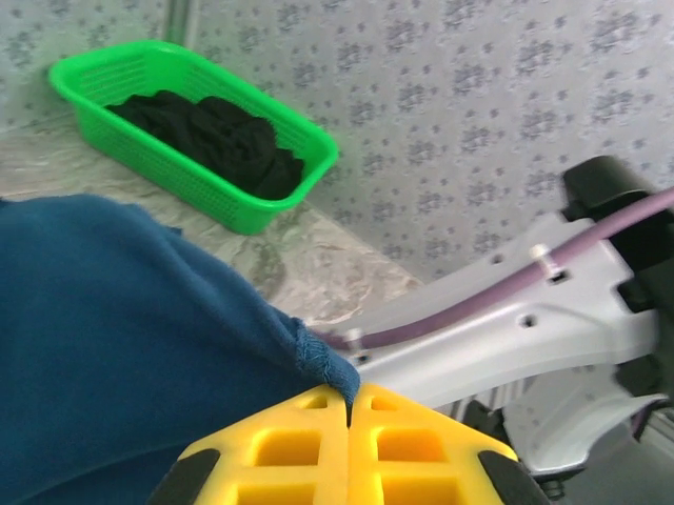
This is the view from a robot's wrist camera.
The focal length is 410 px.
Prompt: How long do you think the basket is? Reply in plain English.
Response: The true length of the basket, not its pixel size, is 379 mm.

